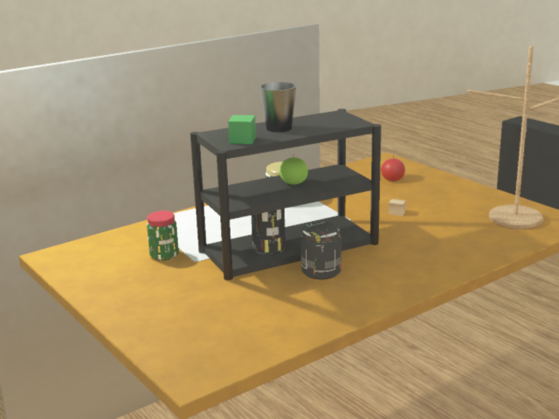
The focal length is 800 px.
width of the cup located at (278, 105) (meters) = 0.06
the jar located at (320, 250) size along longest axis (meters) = 0.12
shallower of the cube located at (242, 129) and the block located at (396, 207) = cube
